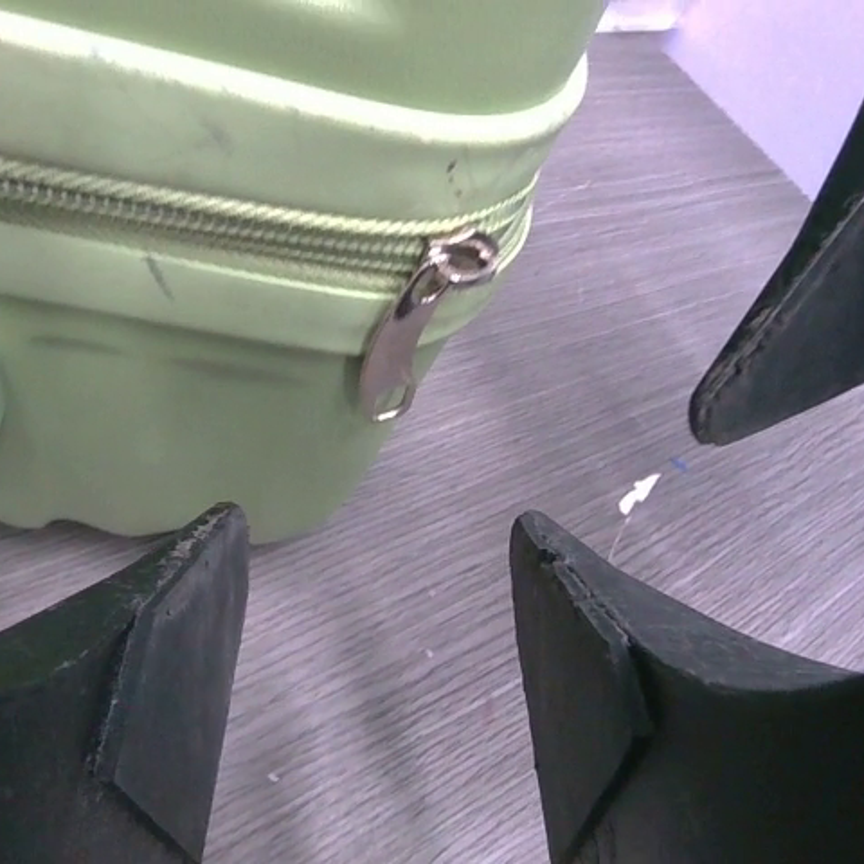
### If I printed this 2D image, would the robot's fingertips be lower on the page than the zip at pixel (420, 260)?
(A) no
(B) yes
B

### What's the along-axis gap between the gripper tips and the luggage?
0.9 centimeters

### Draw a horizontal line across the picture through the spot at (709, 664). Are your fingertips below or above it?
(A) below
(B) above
B

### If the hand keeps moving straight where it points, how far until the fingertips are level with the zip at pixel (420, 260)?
1.4 centimeters

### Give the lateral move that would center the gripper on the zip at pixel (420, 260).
0.7 centimeters to the right

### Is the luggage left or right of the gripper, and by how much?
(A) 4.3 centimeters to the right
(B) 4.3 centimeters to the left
B

